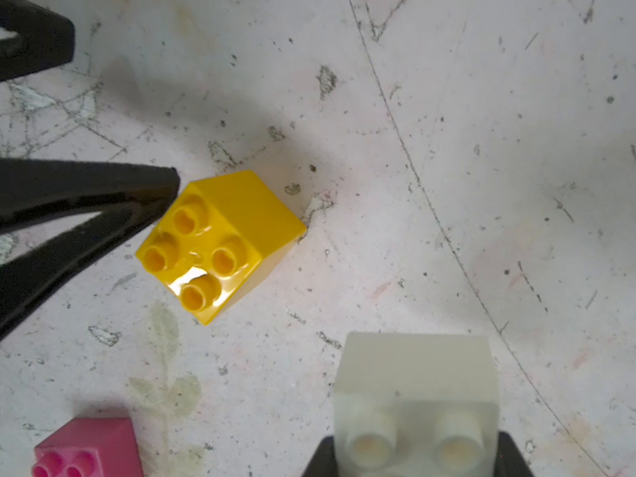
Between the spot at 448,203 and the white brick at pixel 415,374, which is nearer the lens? The white brick at pixel 415,374 is closer to the camera.
